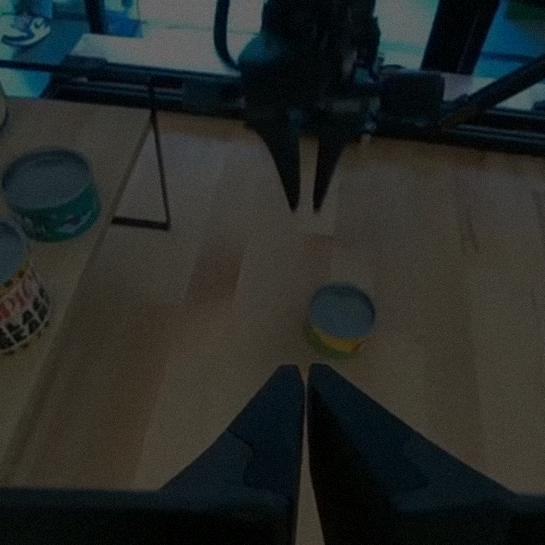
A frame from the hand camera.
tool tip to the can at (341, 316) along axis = 34.4 centimetres.
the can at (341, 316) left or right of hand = Right.
